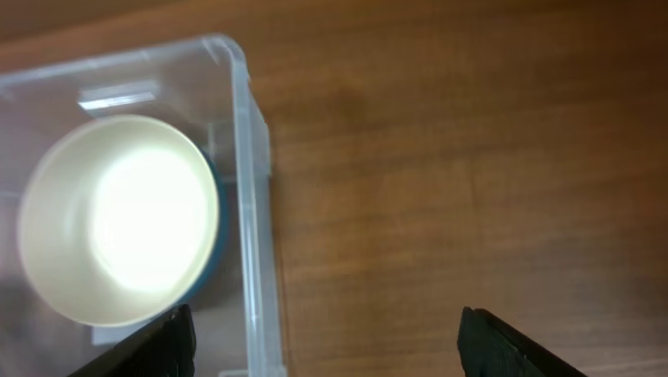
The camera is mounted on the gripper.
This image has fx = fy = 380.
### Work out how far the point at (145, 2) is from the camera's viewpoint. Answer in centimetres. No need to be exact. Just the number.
50

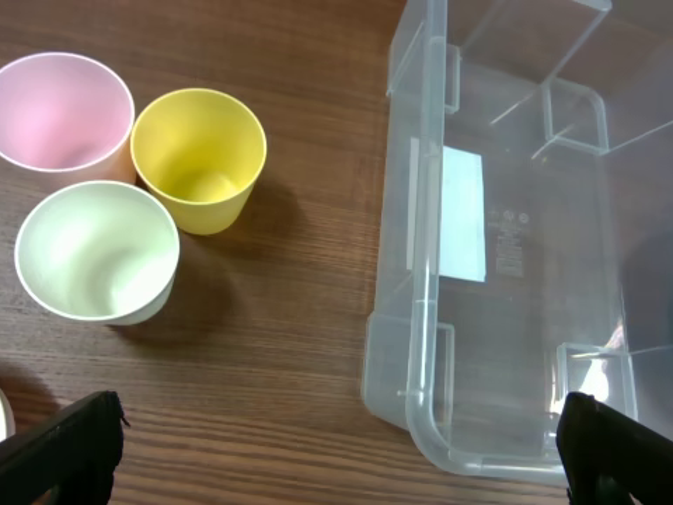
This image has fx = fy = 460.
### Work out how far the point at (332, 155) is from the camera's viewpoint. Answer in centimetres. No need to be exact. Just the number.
38

